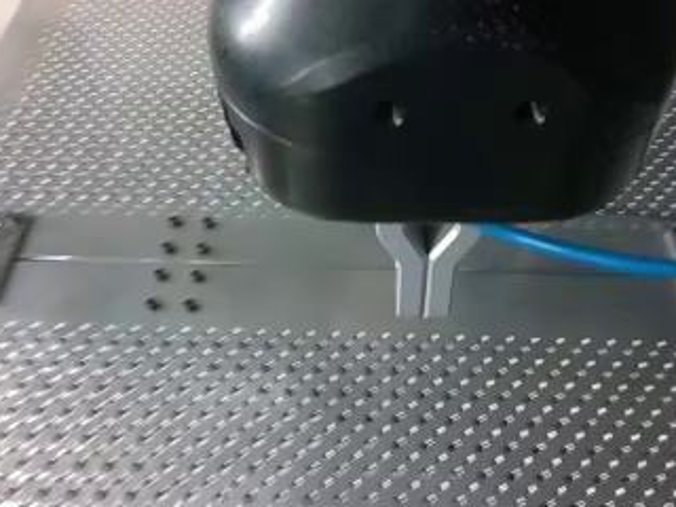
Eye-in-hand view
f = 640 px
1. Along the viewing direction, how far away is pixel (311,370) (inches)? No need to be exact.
19 inches
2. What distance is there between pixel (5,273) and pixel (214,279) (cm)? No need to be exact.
17 centimeters
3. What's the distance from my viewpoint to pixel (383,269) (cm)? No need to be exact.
55 centimeters
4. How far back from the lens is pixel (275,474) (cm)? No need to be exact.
44 centimeters
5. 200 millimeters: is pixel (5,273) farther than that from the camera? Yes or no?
yes
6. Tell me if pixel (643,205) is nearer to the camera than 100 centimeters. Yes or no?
yes
